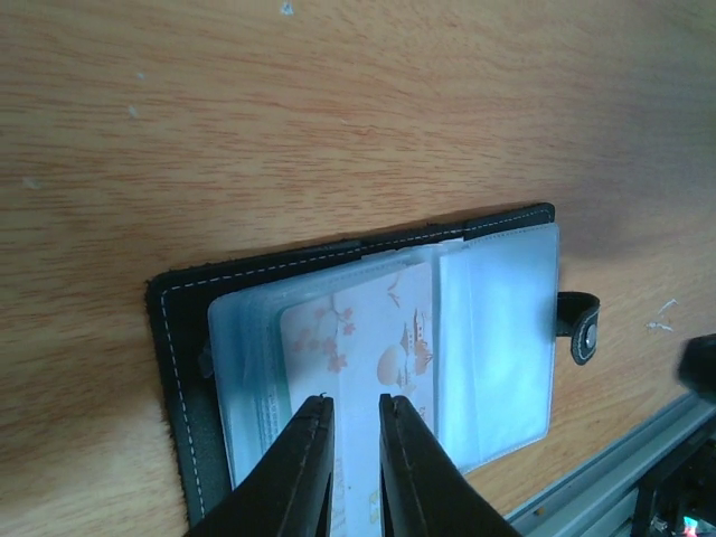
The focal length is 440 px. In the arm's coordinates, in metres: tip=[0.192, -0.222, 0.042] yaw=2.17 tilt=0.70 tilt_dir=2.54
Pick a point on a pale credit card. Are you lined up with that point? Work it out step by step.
Pale credit card: pixel (380, 336)
Where the gripper would land if it went straight down: (308, 384)
Gap right in the picture ≈ 0.025 m
Gap up in the picture ≈ 0.007 m
Picture right, in the arm's axes = (cos(yaw), sin(yaw)) = (cos(2.17), sin(2.17)) = (-0.564, 0.826)
Picture up, in the arm's axes = (-sin(yaw), cos(yaw)) = (-0.826, -0.564)
Move = gap right × picture right + gap up × picture up = 0.025 × (-0.564, 0.826) + 0.007 × (-0.826, -0.564) = (-0.020, 0.017) m
Target = tip + move = (0.192, -0.222) + (-0.020, 0.017) = (0.172, -0.205) m
Length of the move = √((-0.020)² + 0.017²) = 0.026 m
Lined up (within 0.02 m)? 0.026 ≥ 0.02, so no
